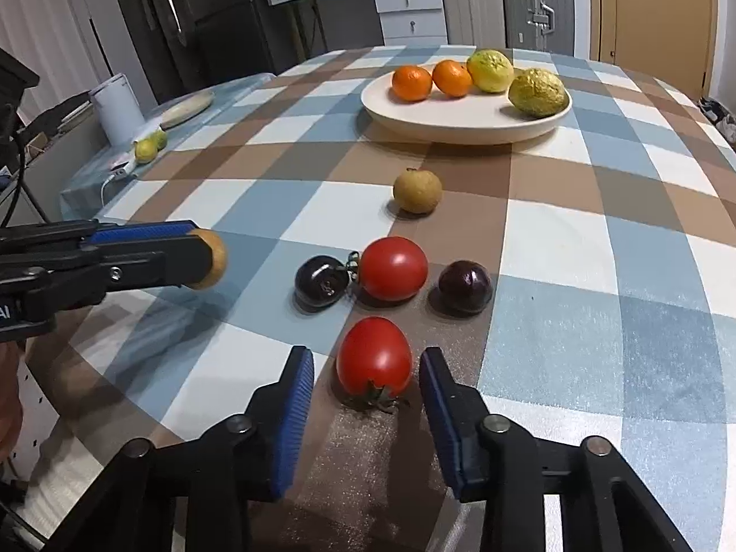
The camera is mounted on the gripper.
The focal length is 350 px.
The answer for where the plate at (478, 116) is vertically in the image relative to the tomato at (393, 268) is up.
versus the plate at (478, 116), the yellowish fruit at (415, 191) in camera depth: closer
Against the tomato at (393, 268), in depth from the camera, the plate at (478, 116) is farther.
